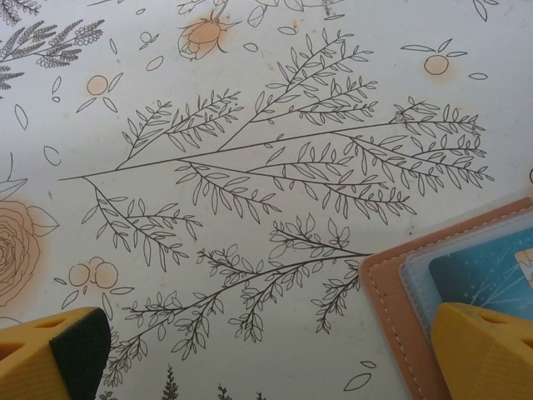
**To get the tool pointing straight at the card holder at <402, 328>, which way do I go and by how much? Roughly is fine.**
right by 0.04 m; down by 0.01 m

